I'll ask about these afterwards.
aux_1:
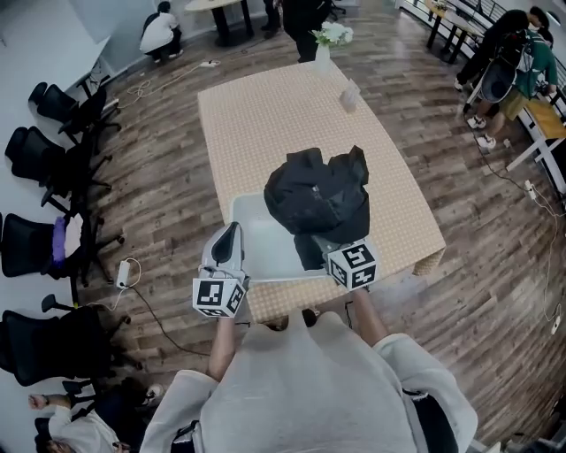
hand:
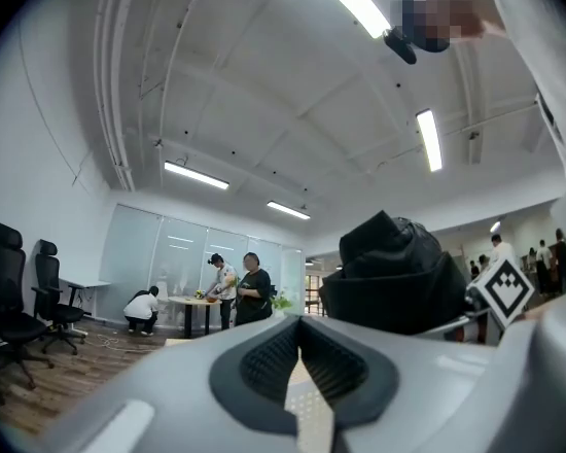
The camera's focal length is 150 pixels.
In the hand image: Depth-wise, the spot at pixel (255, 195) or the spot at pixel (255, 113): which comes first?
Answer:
spot at pixel (255, 113)
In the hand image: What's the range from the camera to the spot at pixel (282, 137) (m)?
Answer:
2.74
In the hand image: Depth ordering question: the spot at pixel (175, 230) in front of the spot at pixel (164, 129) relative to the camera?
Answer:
no
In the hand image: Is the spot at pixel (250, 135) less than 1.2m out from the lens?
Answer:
no
